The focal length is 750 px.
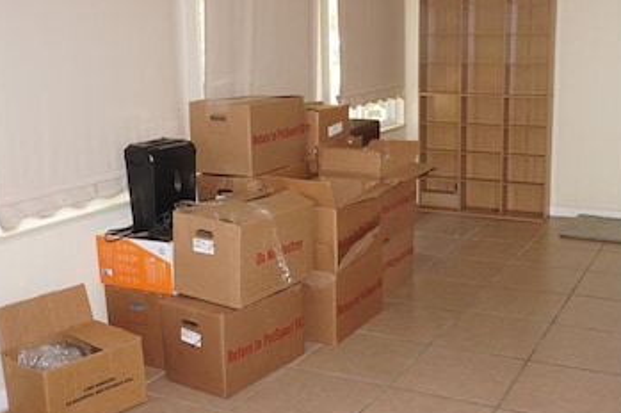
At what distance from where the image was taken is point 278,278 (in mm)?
3054

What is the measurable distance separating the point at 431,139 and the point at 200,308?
11.2 ft

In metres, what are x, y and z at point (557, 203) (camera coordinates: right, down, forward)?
(1.90, -0.02, 5.62)

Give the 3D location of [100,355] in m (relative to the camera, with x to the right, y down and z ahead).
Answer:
(-0.73, 0.52, 2.76)

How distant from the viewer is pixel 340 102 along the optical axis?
505 centimetres

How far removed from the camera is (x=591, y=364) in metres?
3.06

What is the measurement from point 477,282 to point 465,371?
118 centimetres

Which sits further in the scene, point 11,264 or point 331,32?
point 331,32

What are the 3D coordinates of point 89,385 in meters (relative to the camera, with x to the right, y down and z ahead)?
(-0.77, 0.63, 2.75)

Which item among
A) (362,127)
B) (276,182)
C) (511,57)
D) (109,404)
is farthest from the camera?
(511,57)

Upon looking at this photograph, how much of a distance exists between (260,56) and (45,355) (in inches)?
77.2

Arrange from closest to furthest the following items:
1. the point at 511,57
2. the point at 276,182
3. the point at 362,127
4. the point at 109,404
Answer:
the point at 109,404, the point at 276,182, the point at 362,127, the point at 511,57

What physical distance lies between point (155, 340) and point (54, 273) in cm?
48

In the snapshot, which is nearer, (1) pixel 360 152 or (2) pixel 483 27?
(1) pixel 360 152

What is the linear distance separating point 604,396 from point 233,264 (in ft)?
4.89

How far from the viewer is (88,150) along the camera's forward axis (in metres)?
3.15

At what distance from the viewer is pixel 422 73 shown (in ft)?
19.2

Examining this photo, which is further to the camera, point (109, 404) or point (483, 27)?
point (483, 27)

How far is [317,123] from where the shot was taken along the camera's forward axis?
3965 mm

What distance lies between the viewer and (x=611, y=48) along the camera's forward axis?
17.1 feet

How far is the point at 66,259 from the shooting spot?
3120 millimetres

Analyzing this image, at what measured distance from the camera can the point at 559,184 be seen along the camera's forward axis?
5.59 m

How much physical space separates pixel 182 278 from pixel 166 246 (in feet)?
0.47
